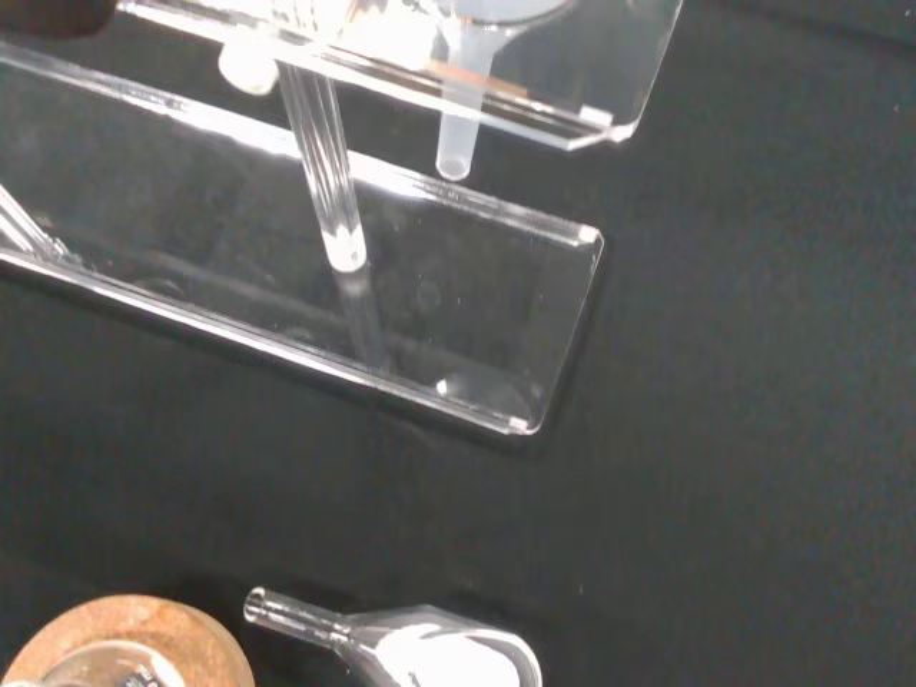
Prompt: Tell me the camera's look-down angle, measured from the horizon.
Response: 68 deg

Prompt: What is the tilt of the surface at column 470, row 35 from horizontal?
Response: 9 deg

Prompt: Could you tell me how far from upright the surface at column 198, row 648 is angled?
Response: 72 deg

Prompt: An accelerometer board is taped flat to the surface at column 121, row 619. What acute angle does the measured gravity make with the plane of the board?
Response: 66 deg

